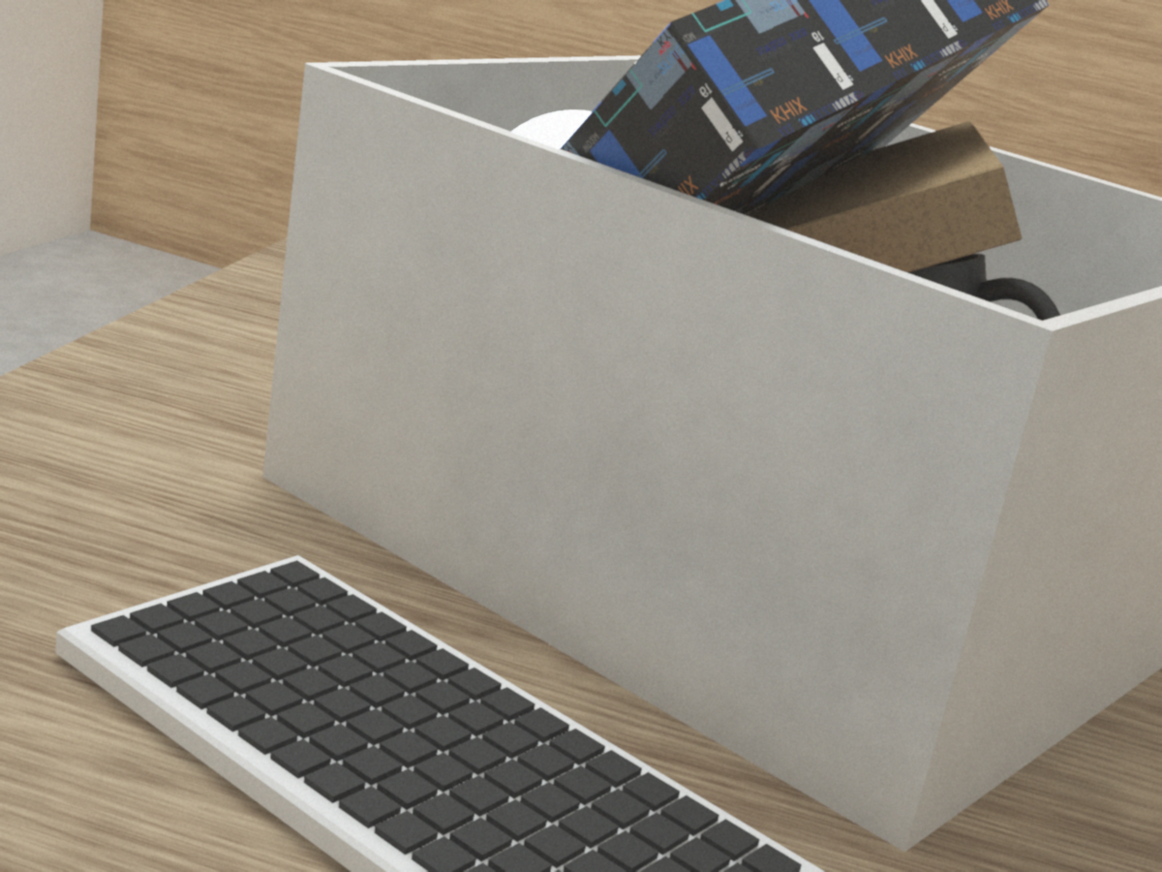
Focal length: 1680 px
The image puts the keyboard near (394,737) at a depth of 65.3 cm.
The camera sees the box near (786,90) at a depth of 67.8 cm.
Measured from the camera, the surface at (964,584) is 62.9 cm away.
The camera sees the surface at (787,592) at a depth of 68.3 cm.
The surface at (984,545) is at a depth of 62.0 cm.
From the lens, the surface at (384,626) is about 73.2 cm away.
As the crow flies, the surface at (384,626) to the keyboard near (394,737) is 8.8 cm.
